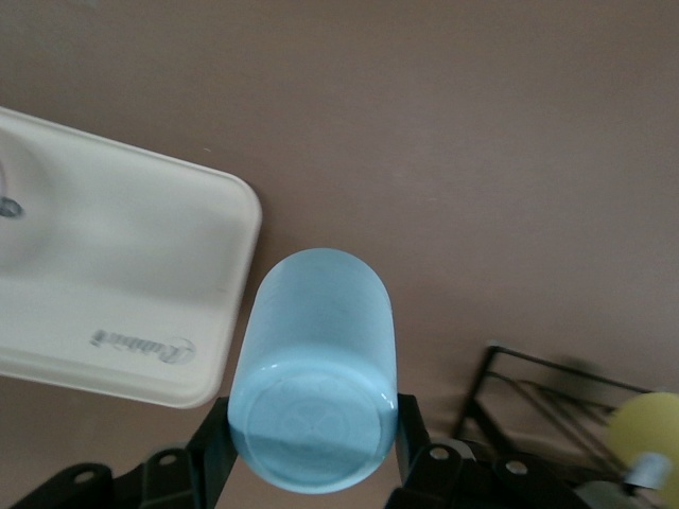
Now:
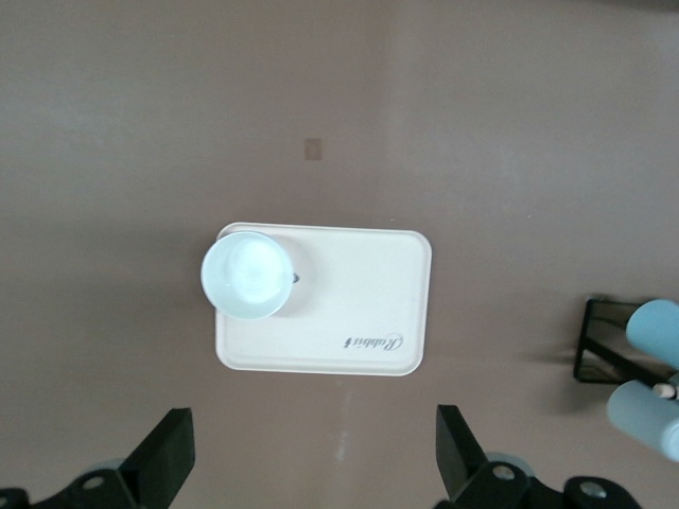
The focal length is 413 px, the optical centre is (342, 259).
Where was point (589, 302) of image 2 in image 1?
[492, 350]
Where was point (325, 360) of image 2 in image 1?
[53, 358]
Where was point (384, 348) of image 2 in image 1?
[160, 358]
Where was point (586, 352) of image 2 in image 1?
[469, 421]
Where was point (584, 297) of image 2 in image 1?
[487, 339]
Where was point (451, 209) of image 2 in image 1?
[310, 155]
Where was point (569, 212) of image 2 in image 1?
[493, 207]
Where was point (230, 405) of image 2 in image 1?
out of view
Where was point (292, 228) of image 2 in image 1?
[17, 118]
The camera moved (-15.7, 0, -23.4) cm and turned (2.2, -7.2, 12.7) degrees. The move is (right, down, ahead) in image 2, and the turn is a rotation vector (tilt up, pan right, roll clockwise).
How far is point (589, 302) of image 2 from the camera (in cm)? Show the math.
Same point in image 1: (492, 350)
Lens distortion: small
With the camera's turn undone = (492, 350) rotated by (-2.2, 7.2, -12.7) degrees = (575, 329)
Shift in y = 329 − 302 = 27 px
Pixels from centre = 329 − 259 = 70 px
Depth = (focal length × move down − pixels from centre × move ahead) ÷ shift = (413 × 0 − 70 × (-23.4)) ÷ 27 = (0 − (-1638)) ÷ 27 = 1638 ÷ 27 = 60.7 cm
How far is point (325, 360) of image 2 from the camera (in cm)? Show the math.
Same point in image 1: (53, 358)
Lens distortion: small
With the camera's turn undone = (53, 358) rotated by (-2.2, 7.2, -12.7) degrees = (149, 419)
Shift in x = 149 − 325 = -176 px
Pixels from centre = 149 − 342 = -193 px
Depth = (focal length × move right − pixels from centre × move ahead) ÷ shift = (413 × (-15.7) − (-193) × (-23.4)) ÷ (-176) = (-6484.1 − 4516.2) ÷ (-176) = -11000.3 ÷ (-176) = 62.5 cm
